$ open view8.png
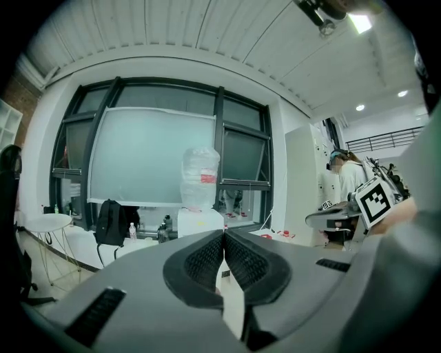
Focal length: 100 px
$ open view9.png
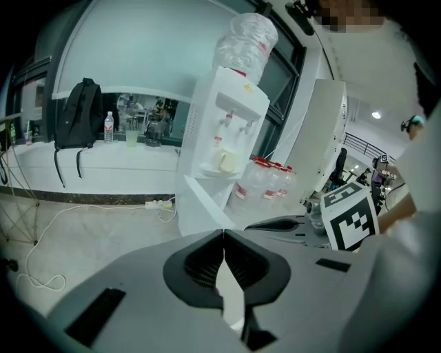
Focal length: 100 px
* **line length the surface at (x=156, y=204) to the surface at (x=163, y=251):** 75 cm
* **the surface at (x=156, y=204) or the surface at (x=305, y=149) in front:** The surface at (x=156, y=204)
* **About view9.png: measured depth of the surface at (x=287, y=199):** 127 cm
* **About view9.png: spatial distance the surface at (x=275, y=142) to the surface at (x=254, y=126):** 117 cm
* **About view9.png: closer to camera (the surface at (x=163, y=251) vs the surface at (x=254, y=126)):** The surface at (x=163, y=251)
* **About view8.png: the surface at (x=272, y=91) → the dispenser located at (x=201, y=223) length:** 219 cm
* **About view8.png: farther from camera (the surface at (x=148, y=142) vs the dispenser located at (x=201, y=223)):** The surface at (x=148, y=142)
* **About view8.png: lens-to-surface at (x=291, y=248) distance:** 6 cm
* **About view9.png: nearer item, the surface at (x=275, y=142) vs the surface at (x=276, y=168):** The surface at (x=276, y=168)
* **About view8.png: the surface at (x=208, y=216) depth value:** 66 cm
